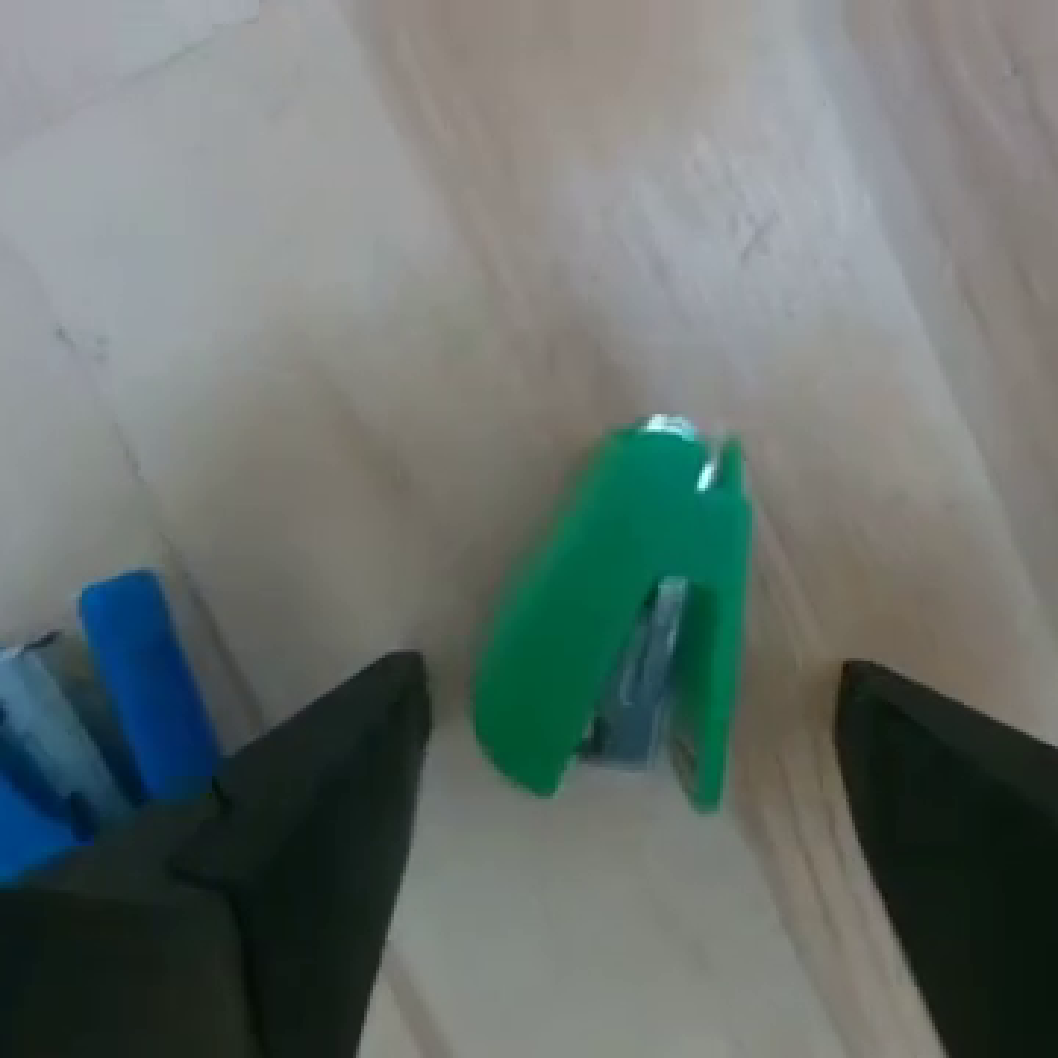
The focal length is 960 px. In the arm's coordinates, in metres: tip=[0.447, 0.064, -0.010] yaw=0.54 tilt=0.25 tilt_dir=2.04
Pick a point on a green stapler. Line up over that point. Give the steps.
Green stapler: at (624, 615)
Going straight down, the gripper lands at: (641, 698)
Error right in the image ≈ -0.003 m
Error up in the image ≈ 0.014 m
Image right, in the arm's axes = (cos(yaw), sin(yaw)) = (cos(0.54), sin(0.54)) = (0.858, 0.514)
Image up, in the arm's axes = (-sin(yaw), cos(yaw)) = (-0.514, 0.858)
Move = error right × image right + error up × image up = -0.003 × (0.858, 0.514) + 0.014 × (-0.514, 0.858) = (-0.010, 0.010) m
New position = tip + move = (0.447, 0.064) + (-0.010, 0.010) = (0.437, 0.074) m
Length of the move = √((-0.010)² + 0.010²) = 0.014 m
Lined up to begin with (within 0.02 m)? 0.014 < 0.02, so yes
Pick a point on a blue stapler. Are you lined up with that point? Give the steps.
Blue stapler: at (27, 730)
Going straight down, the gripper lands at: (641, 698)
Error right in the image ≈ -0.060 m
Error up in the image ≈ 0.002 m
Image right, in the arm's axes = (cos(yaw), sin(yaw)) = (cos(0.54), sin(0.54)) = (0.858, 0.514)
Image up, in the arm's axes = (-sin(yaw), cos(yaw)) = (-0.514, 0.858)
Move = error right × image right + error up × image up = -0.060 × (0.858, 0.514) + 0.002 × (-0.514, 0.858) = (-0.053, -0.029) m
New position = tip + move = (0.447, 0.064) + (-0.053, -0.029) = (0.394, 0.035) m
Length of the move = √((-0.053)² + (-0.029)²) = 0.060 m
Lined up (within 0.02 m)? 0.060 ≥ 0.02, so no
